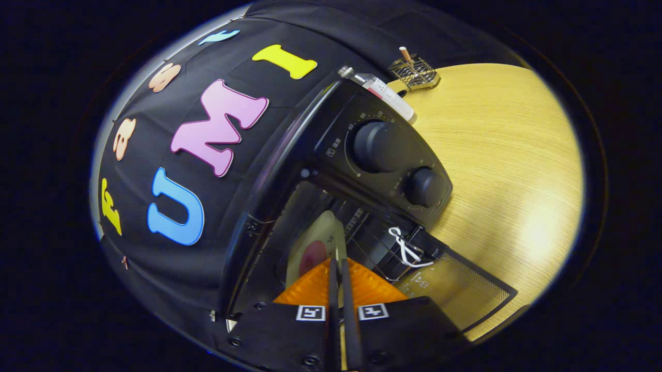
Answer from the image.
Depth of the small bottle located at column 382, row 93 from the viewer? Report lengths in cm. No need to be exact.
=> ~26 cm.
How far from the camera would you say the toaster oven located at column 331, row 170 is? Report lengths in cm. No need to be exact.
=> ~10 cm.
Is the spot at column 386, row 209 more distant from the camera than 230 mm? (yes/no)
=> No.
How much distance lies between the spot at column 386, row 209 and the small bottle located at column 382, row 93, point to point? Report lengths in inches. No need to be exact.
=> ~11 in.
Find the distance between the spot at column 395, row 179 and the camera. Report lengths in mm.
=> ~119 mm.
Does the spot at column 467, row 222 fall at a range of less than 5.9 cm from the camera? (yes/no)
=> No.
